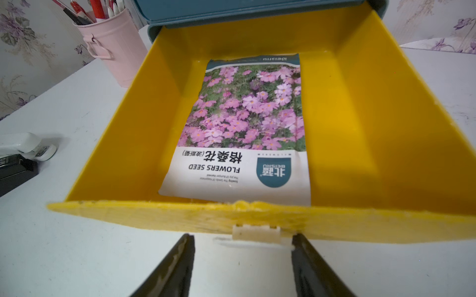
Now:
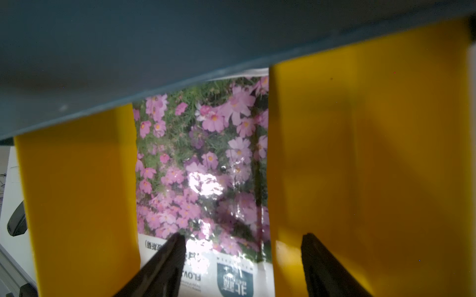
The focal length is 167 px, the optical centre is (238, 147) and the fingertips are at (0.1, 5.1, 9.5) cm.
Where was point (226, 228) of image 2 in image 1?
[268, 133]
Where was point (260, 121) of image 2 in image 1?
[296, 81]
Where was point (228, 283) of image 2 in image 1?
[267, 169]
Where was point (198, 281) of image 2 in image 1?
[236, 173]
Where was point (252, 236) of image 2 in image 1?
[290, 133]
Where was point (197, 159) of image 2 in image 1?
[252, 94]
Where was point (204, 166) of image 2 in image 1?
[257, 98]
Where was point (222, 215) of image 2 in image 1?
[266, 125]
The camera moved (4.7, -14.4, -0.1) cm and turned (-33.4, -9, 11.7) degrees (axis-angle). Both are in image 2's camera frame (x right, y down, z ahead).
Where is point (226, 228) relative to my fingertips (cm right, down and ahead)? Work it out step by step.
Match in image 1: (268, 133)
Lens distortion: small
Without the rotation = (268, 133) rotated by (33.4, 9, -11.7) degrees = (293, 0)
Parallax in y = 0 - 228 = -228 px
Pixels from centre = 0 - 147 = -147 px
Depth = (focal length * move down - pixels from centre * move ahead) / parallax = (167 * (-14.4) - (-147) * (-0.1)) / (-228) = (-2404.8 - 14.7) / (-228) = -2419.5 / (-228) = 10.6 cm
Right of the camera: about -0.8 cm
Down from the camera: about 4.8 cm
From the fingertips = (right, down, depth) - fingertips = (-0.8, 4.8, 10.6) - (0.1, 5.1, 9.5) = (-0.9, -0.3, 1.1) cm
Between the fingers? maybe
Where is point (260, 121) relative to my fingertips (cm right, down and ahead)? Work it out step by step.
Match in image 1: (296, 81)
Lens distortion: small
Without the rotation = (296, 81) rotated by (33.4, 9, -11.7) degrees = (340, -139)
Parallax in y = -139 - 121 = -260 px
Pixels from centre = -139 - 147 = -286 px
Depth = (focal length * move down - pixels from centre * move ahead) / parallax = (167 * (-14.4) - (-286) * (-0.1)) / (-260) = (-2404.8 - 28.6) / (-260) = -2433.4 / (-260) = 9.4 cm
Right of the camera = (x - centre x) * depth / focal length = (260 - 238) * 9.4 / 167 = 1.2 cm
Down from the camera = (y - centre y) * depth / focal length = (121 - 147) * 9.4 / 167 = -1.5 cm
From the fingertips = (right, down, depth) - fingertips = (1.2, -1.5, 9.4) - (0.1, 5.1, 9.5) = (1.1, -6.6, -0.1) cm
Between the fingers? no
